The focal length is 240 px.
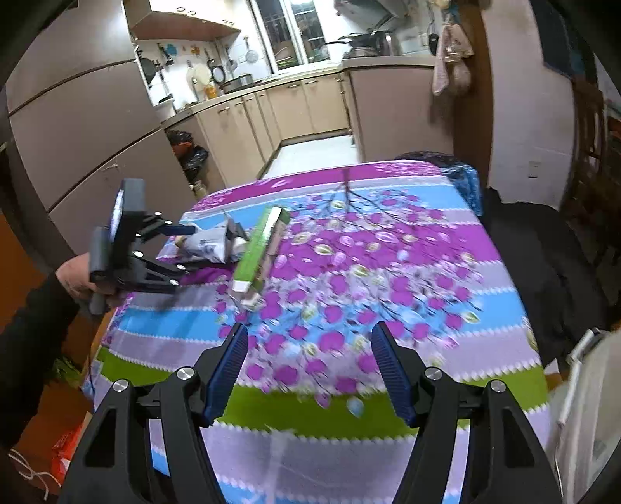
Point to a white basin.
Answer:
(585, 406)

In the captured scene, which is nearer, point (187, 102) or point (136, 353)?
point (136, 353)

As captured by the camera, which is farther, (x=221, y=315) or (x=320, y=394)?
(x=221, y=315)

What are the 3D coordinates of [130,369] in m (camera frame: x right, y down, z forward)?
(-0.256, 0.150, 0.247)

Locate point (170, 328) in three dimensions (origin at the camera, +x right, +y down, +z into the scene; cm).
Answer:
(-19.5, 8.8, 28.6)

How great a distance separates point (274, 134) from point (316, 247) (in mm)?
2398

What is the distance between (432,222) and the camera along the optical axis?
311 mm

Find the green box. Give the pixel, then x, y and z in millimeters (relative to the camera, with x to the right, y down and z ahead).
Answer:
(260,248), at (-62, -22, 299)

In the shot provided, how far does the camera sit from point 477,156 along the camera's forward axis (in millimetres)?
810

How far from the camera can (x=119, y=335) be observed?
0.297 meters

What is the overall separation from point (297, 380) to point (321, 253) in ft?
0.554

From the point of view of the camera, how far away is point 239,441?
0.170 metres

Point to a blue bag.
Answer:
(465, 181)

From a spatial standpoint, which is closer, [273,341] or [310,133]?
[273,341]

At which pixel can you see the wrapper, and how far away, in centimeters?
(209, 244), 31.9 centimeters

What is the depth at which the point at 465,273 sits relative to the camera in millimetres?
239

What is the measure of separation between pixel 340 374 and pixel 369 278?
0.384 ft

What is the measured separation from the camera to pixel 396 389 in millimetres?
82

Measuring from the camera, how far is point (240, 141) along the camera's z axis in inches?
59.38

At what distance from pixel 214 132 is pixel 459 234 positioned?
1402 mm

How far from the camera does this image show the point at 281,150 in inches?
95.33
